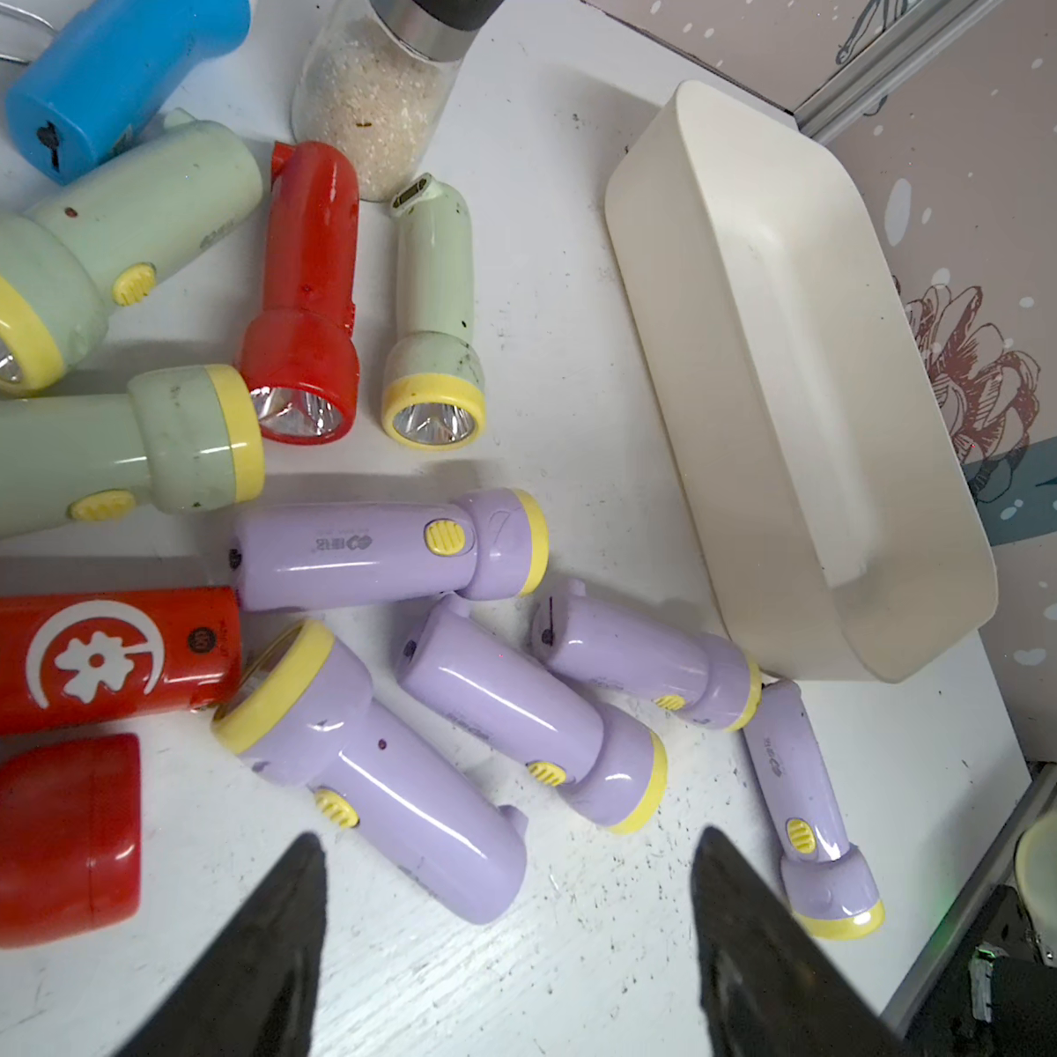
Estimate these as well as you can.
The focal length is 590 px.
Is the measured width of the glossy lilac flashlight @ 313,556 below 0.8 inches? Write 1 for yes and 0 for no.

0

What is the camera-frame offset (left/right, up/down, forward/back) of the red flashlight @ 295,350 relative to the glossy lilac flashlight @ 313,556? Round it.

0 inches to the left, 3 inches up, 0 inches forward

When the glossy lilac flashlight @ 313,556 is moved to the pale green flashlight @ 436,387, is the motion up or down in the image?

up

